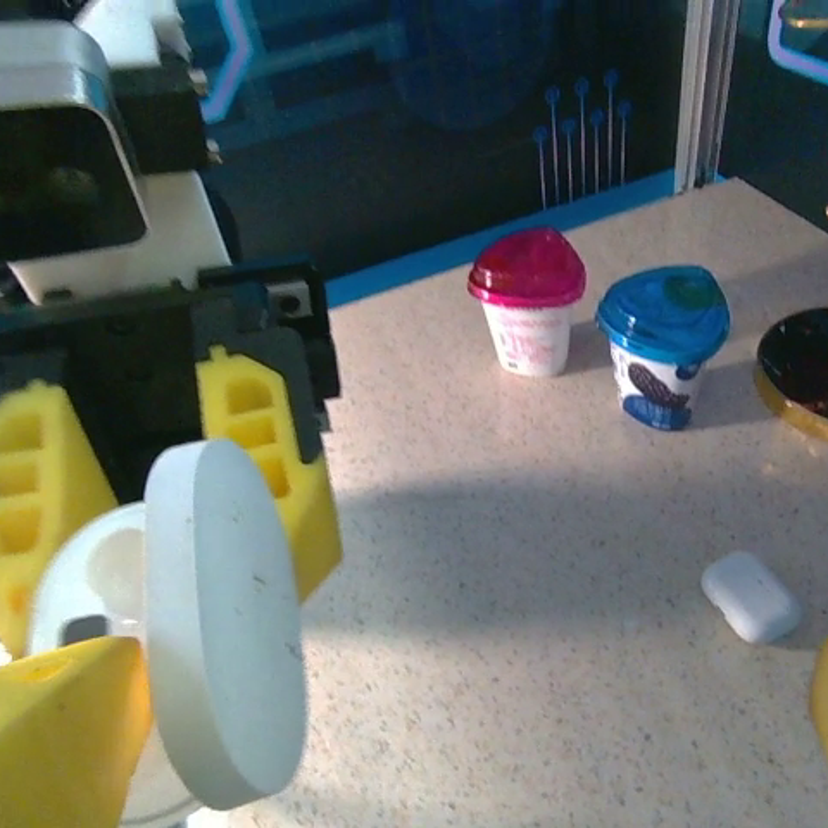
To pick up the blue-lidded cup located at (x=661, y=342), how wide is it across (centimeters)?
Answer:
9.1 centimeters
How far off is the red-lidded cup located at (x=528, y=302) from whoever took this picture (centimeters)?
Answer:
54.6 centimeters
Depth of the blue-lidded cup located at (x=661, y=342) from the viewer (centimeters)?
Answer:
48.8 centimeters
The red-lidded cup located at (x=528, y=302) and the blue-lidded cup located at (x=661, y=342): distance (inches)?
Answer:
4.5 inches
